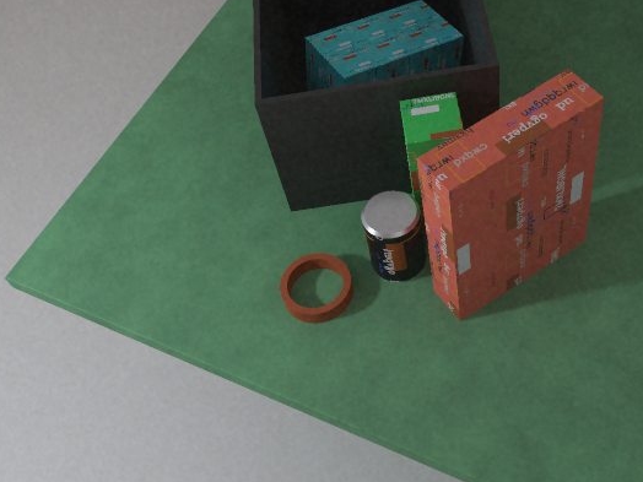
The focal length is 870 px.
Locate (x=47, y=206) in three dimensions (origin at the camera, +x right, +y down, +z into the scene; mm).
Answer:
(-675, -85, 2158)

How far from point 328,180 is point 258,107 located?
0.171 meters

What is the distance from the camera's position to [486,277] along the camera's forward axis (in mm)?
1051

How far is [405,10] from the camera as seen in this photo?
1291mm

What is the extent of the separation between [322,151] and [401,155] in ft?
0.353

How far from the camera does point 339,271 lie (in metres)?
1.158

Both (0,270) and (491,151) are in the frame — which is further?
(0,270)

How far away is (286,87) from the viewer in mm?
1333

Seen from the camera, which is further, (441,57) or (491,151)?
(441,57)

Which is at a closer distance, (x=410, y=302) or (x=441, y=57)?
(x=410, y=302)

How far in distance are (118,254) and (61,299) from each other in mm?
100

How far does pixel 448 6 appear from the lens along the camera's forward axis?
1.429m

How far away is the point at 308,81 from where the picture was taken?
4.271 ft

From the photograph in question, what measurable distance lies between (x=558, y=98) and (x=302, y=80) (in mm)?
556

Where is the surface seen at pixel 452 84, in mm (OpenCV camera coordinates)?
(160, -192, 1055)

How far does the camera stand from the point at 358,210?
1224 millimetres

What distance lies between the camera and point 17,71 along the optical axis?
2473 millimetres
